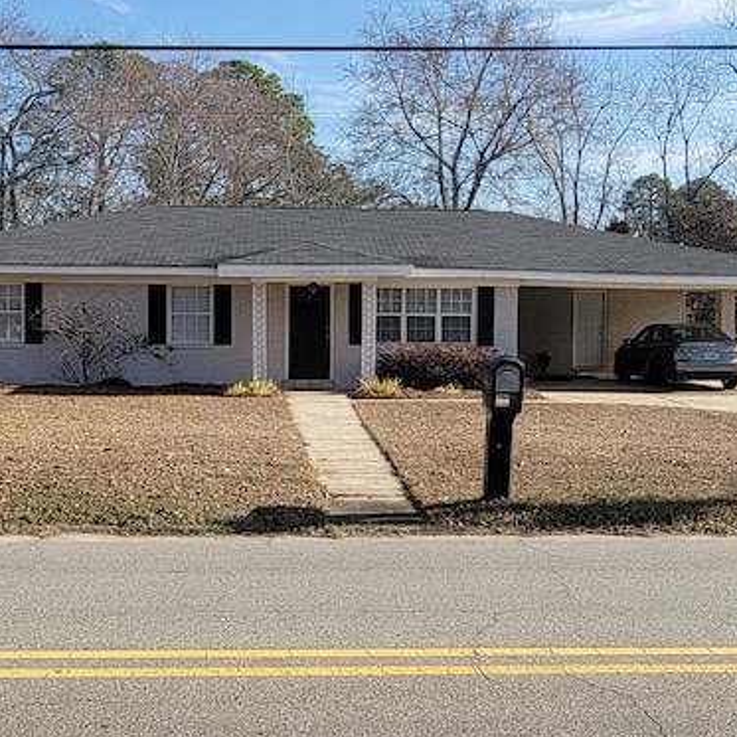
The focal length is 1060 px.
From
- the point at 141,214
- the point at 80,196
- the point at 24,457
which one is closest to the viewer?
the point at 24,457

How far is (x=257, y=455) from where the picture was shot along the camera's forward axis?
12.3 m

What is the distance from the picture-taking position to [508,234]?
2573 cm

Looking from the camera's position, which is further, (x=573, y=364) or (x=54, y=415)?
(x=573, y=364)

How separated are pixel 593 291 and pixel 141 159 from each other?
888 inches

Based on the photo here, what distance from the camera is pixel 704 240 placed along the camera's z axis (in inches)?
1796

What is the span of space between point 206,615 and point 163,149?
38.3m

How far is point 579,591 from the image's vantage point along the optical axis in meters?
6.89

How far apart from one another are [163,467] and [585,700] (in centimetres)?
710

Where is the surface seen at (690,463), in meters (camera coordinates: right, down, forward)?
(3.67, 1.07, 12.21)

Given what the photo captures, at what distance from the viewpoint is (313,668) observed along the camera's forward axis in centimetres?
524

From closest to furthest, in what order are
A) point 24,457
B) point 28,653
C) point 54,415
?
1. point 28,653
2. point 24,457
3. point 54,415

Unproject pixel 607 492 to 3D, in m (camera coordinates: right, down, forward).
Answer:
(2.30, 1.19, 10.33)

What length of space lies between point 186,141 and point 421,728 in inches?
1585

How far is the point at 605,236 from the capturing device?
88.2ft

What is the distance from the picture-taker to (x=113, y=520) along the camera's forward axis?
29.5 feet

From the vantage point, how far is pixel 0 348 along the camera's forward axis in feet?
71.0

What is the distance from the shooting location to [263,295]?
828 inches

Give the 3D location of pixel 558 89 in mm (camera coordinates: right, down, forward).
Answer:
(7563, -11131, 42123)

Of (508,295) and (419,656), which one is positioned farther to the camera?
(508,295)

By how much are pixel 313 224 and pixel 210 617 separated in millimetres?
20429

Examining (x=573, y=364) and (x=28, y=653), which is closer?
(x=28, y=653)

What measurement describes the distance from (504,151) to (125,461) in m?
33.7
